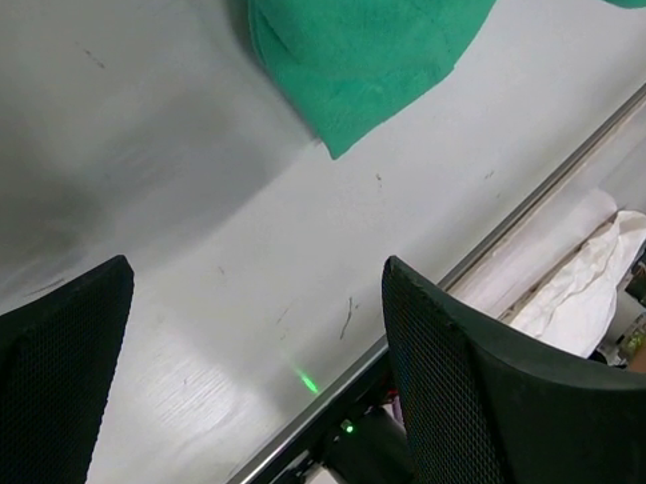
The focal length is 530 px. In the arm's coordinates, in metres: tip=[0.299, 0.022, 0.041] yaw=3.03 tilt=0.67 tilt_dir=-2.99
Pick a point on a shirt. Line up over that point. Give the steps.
Shirt: pixel (382, 2)
Where the gripper would land: (193, 202)
Offset right in the picture ~ 0.053 m
Offset up in the picture ~ 0.059 m
Picture right, in the arm's axes = (cos(yaw), sin(yaw)) = (cos(3.03), sin(3.03)) = (-0.994, 0.111)
Picture up, in the arm's axes = (-sin(yaw), cos(yaw)) = (-0.111, -0.994)
Move = offset right * picture right + offset up * picture up = 0.053 * (-0.994, 0.111) + 0.059 * (-0.111, -0.994) = (-0.059, -0.053) m
Goal = tip + move = (0.299, 0.022) + (-0.059, -0.053) = (0.240, -0.031) m
Distance to move = sqrt((-0.059)**2 + (-0.053)**2) = 0.079 m
Lined up to begin with (within 0.02 m)? 0.079 >= 0.02, so no
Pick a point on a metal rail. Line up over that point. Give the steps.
Metal rail: pixel (542, 188)
Where the gripper would land: (193, 202)
Offset right in the picture ~ 0.302 m
Offset up in the picture ~ -0.148 m, after correcting for the viewing angle (in raw pixels, the point is above the landing spot)
Picture right, in the arm's axes = (cos(yaw), sin(yaw)) = (cos(3.03), sin(3.03)) = (-0.994, 0.111)
Picture up, in the arm's axes = (-sin(yaw), cos(yaw)) = (-0.111, -0.994)
Move = offset right * picture right + offset up * picture up = 0.302 * (-0.994, 0.111) + (-0.148) * (-0.111, -0.994) = (-0.284, 0.181) m
Goal = tip + move = (0.299, 0.022) + (-0.284, 0.181) = (0.015, 0.203) m
Distance to move = sqrt((-0.284)**2 + 0.181**2) = 0.337 m
Lined up to begin with (within 0.02 m)? 0.337 >= 0.02, so no
